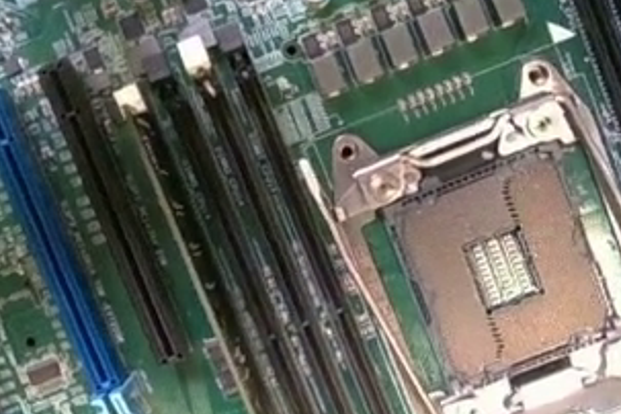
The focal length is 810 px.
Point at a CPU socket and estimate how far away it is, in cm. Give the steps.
Location: (515, 279)
Opposite edges: (452, 131), (565, 413)
Size in the image = sqrt((565 - 452)**2 + (413 - 131)**2) = 304 px
Real size ~ 8.4 cm
Depth = focal length * real size / size in the image = 810 * 8.4 / 304 = 22.4 cm
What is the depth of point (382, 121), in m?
0.227
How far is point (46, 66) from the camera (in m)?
0.221
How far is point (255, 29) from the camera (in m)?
0.226
